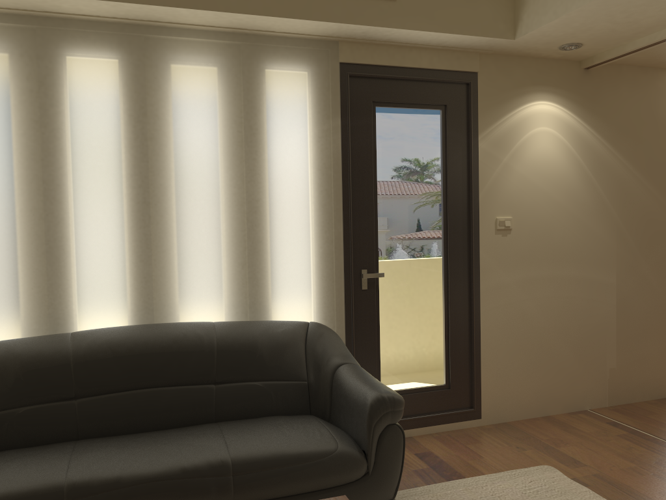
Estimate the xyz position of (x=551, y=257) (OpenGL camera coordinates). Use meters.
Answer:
(1.60, -0.05, -4.22)

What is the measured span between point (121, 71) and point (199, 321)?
4.81 ft

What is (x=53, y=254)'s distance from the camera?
314cm

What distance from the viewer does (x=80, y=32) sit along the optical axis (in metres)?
3.15

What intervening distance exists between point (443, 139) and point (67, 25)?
7.83 ft

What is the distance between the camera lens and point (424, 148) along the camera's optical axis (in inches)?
154

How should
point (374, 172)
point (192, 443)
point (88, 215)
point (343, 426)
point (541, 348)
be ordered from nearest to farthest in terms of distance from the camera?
point (192, 443) < point (343, 426) < point (88, 215) < point (374, 172) < point (541, 348)

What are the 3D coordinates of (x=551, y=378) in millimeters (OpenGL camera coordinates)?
(1614, -947, -4254)

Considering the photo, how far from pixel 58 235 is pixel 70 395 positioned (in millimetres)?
889

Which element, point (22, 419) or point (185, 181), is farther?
point (185, 181)

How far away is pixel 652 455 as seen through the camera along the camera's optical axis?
351 centimetres

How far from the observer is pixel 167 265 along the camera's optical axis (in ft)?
11.0

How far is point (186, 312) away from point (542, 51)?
2.93 meters

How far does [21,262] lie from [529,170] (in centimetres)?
331

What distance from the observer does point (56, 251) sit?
3150 mm

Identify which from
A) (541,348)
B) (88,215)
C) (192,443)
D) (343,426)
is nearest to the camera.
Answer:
(192,443)

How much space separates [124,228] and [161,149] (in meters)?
0.50

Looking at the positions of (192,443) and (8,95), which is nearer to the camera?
(192,443)

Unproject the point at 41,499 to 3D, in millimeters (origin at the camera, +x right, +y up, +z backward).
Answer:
(-1122, -962, -2224)

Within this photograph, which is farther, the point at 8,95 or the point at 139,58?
the point at 139,58

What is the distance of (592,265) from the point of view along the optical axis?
4.34 m

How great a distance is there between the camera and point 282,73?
3.52 meters

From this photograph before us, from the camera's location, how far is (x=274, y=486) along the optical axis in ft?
8.20
